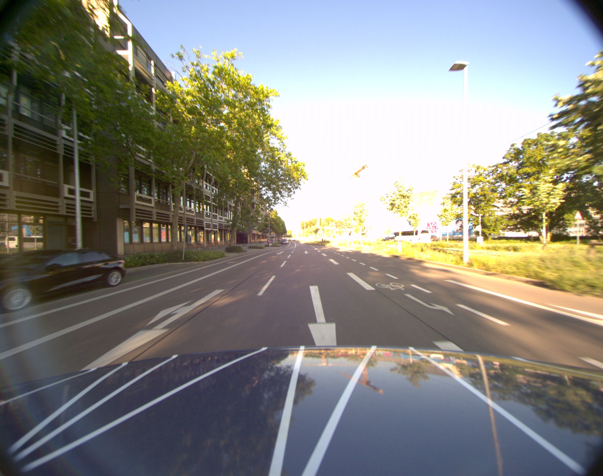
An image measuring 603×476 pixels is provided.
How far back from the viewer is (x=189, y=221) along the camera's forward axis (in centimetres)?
2566

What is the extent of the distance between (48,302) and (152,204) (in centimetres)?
1493

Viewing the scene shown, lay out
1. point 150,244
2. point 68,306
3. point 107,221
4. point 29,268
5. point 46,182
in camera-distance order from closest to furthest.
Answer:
point 68,306
point 29,268
point 46,182
point 107,221
point 150,244

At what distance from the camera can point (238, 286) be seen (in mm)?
7738

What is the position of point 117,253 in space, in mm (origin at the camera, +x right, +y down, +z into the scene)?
(-14421, 1004, 16510)

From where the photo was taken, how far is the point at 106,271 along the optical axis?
743 centimetres

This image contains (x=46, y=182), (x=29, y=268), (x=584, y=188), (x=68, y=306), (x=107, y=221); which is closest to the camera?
(x=68, y=306)

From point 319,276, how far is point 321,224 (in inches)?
1710

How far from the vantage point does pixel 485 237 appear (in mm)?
36151

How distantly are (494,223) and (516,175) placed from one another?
7.32 m

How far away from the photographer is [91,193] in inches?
630

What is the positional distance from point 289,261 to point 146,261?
910 centimetres

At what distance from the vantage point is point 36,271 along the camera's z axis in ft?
18.6

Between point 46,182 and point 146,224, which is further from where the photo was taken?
point 146,224

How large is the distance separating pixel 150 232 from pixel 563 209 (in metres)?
50.4

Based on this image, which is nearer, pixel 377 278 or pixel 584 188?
pixel 377 278

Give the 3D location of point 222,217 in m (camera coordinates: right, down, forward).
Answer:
(-14.86, -4.16, 39.03)

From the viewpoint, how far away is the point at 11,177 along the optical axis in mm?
11571

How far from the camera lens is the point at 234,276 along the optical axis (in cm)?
1006

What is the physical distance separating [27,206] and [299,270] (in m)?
16.3

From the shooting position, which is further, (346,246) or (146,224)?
(346,246)

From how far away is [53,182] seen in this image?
638 inches

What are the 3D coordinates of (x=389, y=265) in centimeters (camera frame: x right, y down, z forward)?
(459, 133, 1120)
